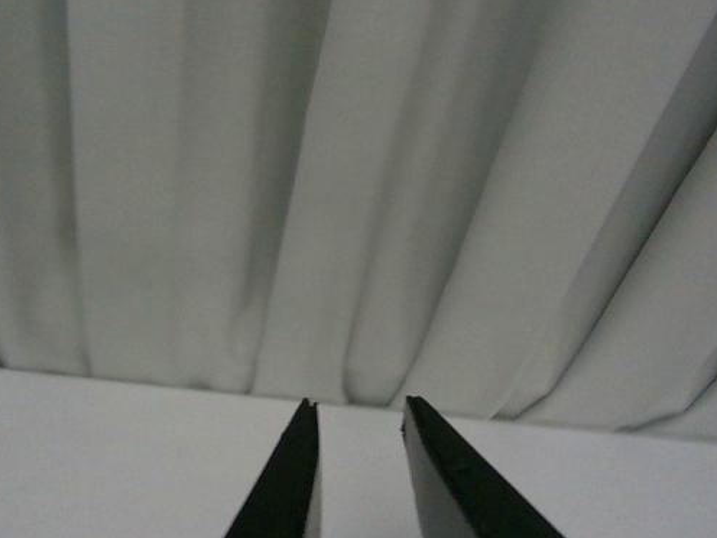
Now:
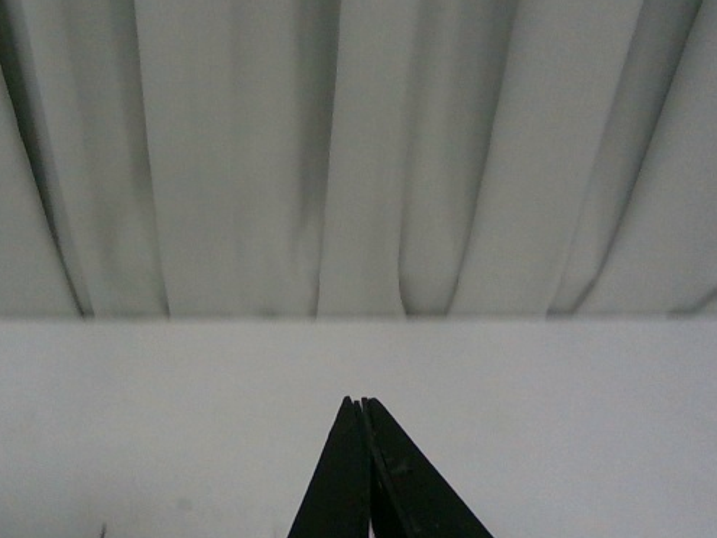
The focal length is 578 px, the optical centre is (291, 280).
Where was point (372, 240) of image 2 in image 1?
[318, 334]
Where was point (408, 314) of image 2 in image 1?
[350, 403]
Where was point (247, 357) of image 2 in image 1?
[168, 438]
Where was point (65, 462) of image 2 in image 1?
out of view
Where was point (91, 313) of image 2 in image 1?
[3, 364]
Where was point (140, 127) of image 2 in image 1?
[69, 186]
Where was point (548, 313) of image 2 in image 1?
[494, 416]
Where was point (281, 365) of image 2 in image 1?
[203, 452]
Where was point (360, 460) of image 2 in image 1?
on the gripper
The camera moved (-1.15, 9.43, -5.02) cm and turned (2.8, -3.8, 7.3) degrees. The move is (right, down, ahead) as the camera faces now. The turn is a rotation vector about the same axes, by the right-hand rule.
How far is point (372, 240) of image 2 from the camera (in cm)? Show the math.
Same point in image 1: (318, 334)
Lens distortion: small
Corrected for the turn = (318, 334) rotated by (-2.8, 3.8, -7.3) degrees = (365, 357)
Shift in y = 357 − 240 = 117 px
Pixels from centre = 357 − 280 = 77 px
Depth = (focal length × move down − pixels from centre × move ahead) / shift = (578 × 9.43 − 77 × (-5.02)) / 117 = (5450.54 − (-386.54)) / 117 = 5837.08 / 117 = 49.9 cm
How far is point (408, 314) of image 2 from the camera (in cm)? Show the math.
Same point in image 1: (350, 403)
Lens distortion: small
Corrected for the turn = (350, 403) rotated by (-2.8, 3.8, -7.3) degrees = (407, 423)
Shift in y = 423 − 314 = 109 px
Pixels from centre = 423 − 280 = 143 px
Depth = (focal length × move down − pixels from centre × move ahead) / shift = (578 × 9.43 − 143 × (-5.02)) / 109 = (5450.54 − (-717.86)) / 109 = 6168.4 / 109 = 56.6 cm
